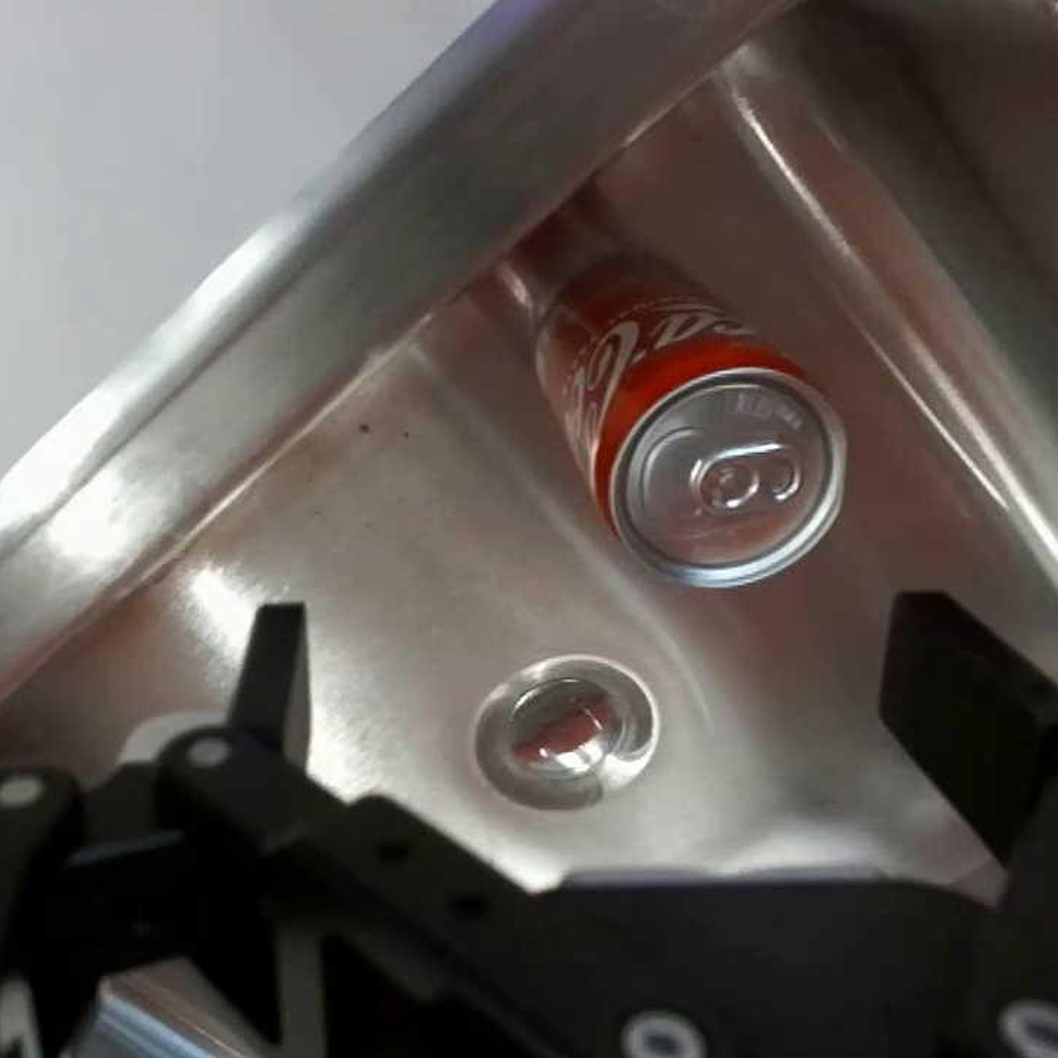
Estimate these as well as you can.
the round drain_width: 7 cm.
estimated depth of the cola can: 24 cm.
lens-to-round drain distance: 40 cm.
